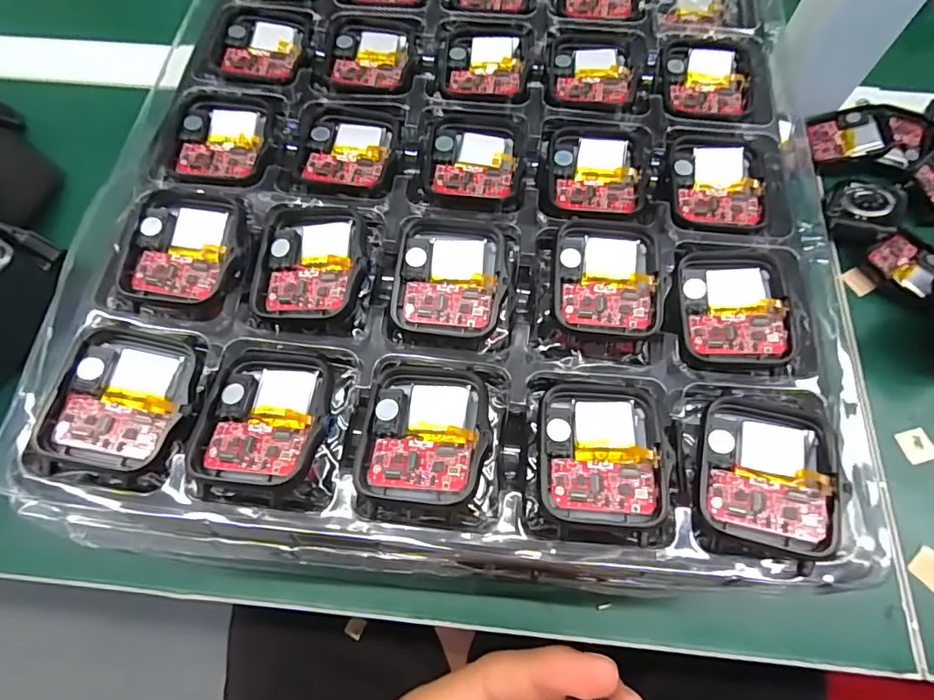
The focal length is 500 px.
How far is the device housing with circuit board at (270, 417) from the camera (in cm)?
15.7
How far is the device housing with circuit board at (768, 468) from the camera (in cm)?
14.8
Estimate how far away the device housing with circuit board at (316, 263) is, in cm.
17.7
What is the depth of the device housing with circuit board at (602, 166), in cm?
19.9
